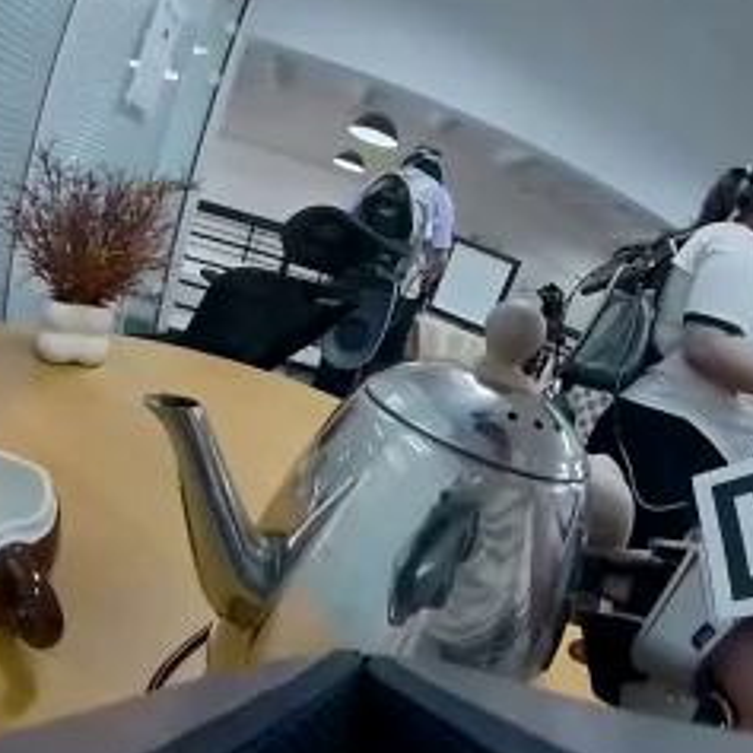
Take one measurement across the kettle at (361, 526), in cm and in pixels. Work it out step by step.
True size ≈ 13.5 cm
Opposite edges: (198, 565), (588, 474)
Apparent size = √((588 - 198)² + (565 - 474)²) = 400 px
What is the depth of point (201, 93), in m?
2.218
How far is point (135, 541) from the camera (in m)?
0.321
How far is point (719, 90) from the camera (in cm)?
278.6
